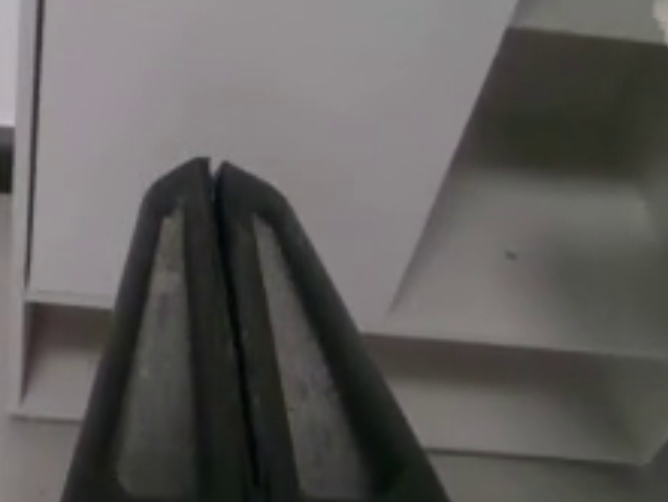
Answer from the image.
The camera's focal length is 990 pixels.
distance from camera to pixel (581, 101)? 61.3 cm
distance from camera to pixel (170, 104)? 37.8 cm
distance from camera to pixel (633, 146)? 60.1 cm
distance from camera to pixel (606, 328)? 53.0 cm
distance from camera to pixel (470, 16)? 37.5 cm
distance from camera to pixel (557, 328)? 52.2 cm
